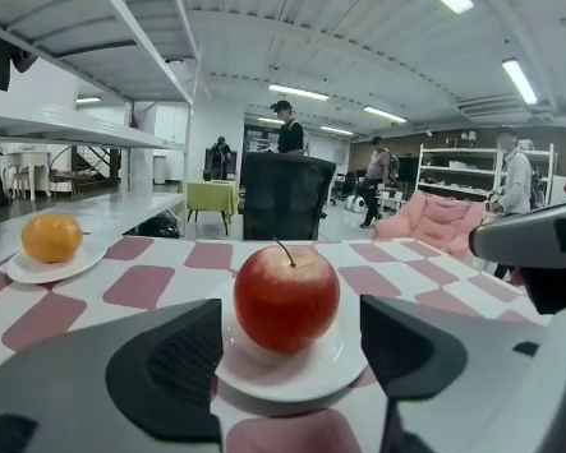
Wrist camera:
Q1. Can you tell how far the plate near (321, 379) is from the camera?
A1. Looks like 11.2 centimeters.

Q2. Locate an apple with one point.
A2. (286, 296)

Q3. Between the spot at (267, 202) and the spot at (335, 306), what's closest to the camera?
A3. The spot at (335, 306) is nearer the lens.

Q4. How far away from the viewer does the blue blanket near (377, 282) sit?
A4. I can't see the blue blanket here.

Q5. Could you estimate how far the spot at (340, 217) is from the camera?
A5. I'd estimate 401.0 centimeters.

